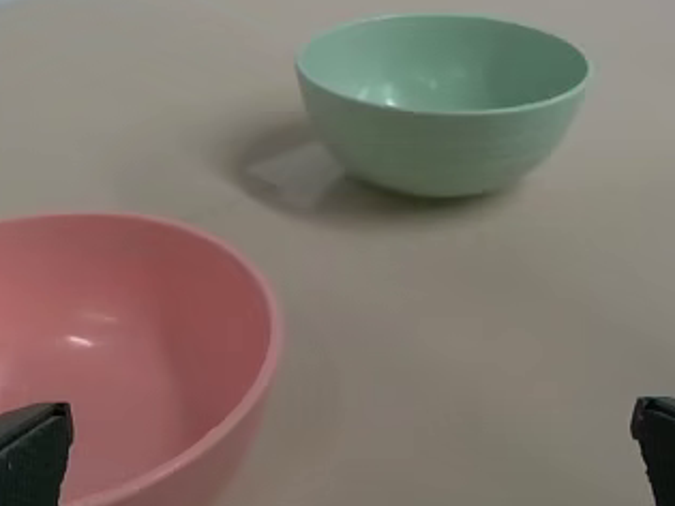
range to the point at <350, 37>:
42.2cm
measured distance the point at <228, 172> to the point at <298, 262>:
8.3cm
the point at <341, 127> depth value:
35.1cm
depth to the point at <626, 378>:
27.3cm
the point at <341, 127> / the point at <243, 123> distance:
10.4cm
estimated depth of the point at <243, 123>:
44.1cm
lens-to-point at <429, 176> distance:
35.2cm
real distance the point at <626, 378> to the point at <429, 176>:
11.9cm
